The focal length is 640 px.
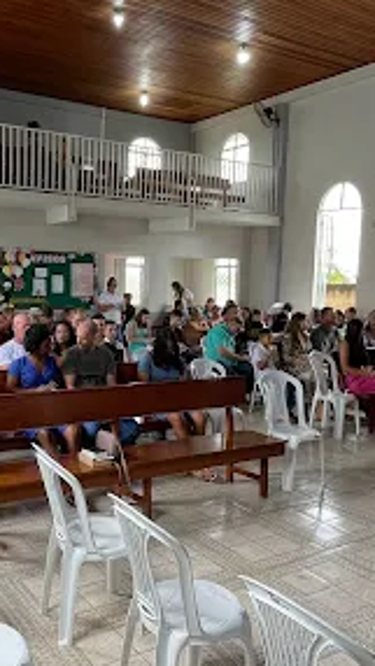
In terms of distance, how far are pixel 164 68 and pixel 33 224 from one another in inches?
134

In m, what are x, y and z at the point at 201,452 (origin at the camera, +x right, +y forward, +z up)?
(0.08, 4.21, -0.79)

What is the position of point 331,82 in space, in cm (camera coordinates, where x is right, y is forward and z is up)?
(231, 1092, 409)

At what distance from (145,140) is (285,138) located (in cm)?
307

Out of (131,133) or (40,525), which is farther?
(131,133)

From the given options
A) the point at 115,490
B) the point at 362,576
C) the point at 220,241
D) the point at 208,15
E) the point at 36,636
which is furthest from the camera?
the point at 220,241

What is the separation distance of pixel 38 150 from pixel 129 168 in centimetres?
198

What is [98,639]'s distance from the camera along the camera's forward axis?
2623 mm

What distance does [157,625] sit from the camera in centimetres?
203

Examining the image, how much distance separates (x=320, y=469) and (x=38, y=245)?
7.52m

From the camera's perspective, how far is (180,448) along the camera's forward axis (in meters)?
4.33

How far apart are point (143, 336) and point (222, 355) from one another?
3.05m

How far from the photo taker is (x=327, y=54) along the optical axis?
986cm

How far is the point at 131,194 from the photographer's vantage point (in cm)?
1059

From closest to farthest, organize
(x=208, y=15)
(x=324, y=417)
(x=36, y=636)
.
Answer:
1. (x=36, y=636)
2. (x=324, y=417)
3. (x=208, y=15)

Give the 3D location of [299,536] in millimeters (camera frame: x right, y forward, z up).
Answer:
(645, 3866, -1209)

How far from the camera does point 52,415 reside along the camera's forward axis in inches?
150

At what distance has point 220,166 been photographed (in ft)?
42.0

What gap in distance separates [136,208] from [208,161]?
2.28 m

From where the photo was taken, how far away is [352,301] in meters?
10.8

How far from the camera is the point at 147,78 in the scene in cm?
1088

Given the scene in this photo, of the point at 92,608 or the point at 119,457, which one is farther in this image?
the point at 119,457

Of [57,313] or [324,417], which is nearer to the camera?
[324,417]
